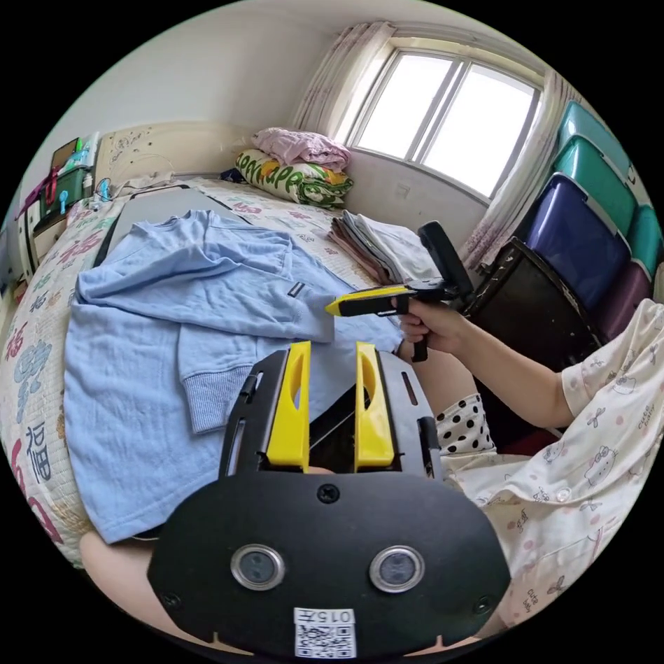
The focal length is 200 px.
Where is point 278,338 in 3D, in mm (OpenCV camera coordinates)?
(-127, 14, 453)

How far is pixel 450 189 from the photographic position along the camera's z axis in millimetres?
1505

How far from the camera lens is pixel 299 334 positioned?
1.530 ft

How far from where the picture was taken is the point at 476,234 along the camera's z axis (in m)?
1.320

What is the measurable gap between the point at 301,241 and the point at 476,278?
161.1cm

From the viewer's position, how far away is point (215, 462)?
0.754 ft

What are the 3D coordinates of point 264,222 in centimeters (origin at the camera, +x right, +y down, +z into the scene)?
(-40.2, -65.7, 104.2)

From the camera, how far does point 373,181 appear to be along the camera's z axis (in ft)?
6.462

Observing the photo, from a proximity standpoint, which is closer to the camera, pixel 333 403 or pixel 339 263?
pixel 333 403

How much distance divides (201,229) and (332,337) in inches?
31.93

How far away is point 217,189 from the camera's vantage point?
153.7cm

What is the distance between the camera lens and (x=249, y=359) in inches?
15.06

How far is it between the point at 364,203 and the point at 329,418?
2569mm

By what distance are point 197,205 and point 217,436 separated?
146.4 centimetres

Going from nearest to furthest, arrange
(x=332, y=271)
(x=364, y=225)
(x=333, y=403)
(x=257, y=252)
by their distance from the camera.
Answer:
(x=333, y=403) < (x=257, y=252) < (x=332, y=271) < (x=364, y=225)

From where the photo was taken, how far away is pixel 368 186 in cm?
203.1

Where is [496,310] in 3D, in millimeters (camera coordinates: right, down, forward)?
(922, -131, 872)

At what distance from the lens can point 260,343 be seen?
16.73 inches

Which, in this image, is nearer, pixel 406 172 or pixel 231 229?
pixel 231 229

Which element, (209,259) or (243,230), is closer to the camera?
(209,259)

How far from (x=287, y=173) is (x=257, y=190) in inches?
20.34

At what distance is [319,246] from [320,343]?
71.6 centimetres

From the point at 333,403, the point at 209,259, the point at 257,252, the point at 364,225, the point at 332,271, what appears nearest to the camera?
the point at 333,403
